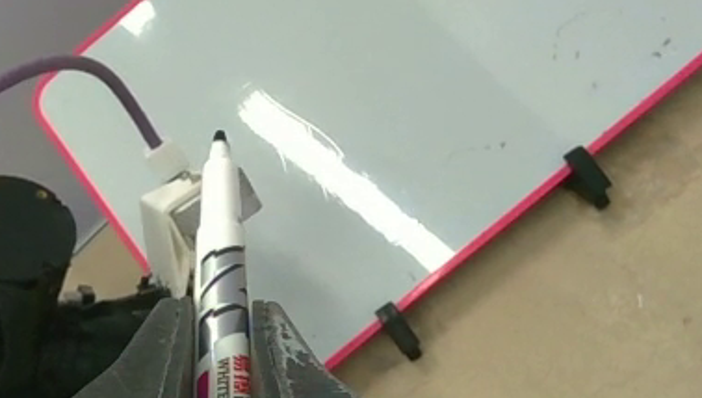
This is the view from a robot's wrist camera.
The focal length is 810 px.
[INFO] spatial distance the surface at x=650, y=292 to the whiteboard marker at x=214, y=265: 39 cm
[INFO] range to the surface at x=387, y=328: 51 cm
[INFO] farther target (the whiteboard marker at x=214, y=265, the surface at x=21, y=363): the surface at x=21, y=363
[INFO] camera-to-surface at x=84, y=4 distance: 71 cm
